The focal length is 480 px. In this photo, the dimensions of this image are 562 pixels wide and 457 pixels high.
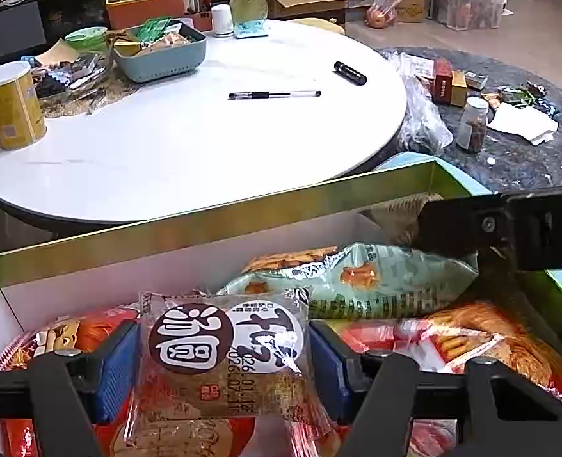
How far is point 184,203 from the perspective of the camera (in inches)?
20.81

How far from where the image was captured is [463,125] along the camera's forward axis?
2.489ft

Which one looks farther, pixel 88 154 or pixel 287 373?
pixel 88 154

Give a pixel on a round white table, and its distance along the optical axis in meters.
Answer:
[187, 150], 0.618 meters

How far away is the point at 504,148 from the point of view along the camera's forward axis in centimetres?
78.2

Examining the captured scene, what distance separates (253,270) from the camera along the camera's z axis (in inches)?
8.46

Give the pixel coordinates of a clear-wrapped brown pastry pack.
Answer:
(224,354)

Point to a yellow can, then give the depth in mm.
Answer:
(11, 104), 597 mm

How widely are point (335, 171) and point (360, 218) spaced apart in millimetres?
289

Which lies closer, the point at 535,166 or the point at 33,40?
the point at 535,166

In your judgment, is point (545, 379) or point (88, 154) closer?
point (545, 379)

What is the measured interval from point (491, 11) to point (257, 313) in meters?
2.90

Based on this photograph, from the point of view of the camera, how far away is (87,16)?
1877 mm

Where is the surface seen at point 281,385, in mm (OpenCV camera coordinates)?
(1, 42, 125)

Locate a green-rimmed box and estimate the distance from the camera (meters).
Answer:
(155, 225), 0.245 meters

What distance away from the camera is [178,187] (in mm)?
550

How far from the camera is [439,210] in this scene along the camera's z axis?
0.16m

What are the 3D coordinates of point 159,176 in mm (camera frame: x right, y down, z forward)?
(-147, -64, 571)

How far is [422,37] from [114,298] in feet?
7.76

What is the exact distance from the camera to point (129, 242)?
0.24 m

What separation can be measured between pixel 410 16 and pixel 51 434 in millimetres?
2724

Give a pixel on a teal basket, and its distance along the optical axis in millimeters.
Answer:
[164,57], 776 millimeters
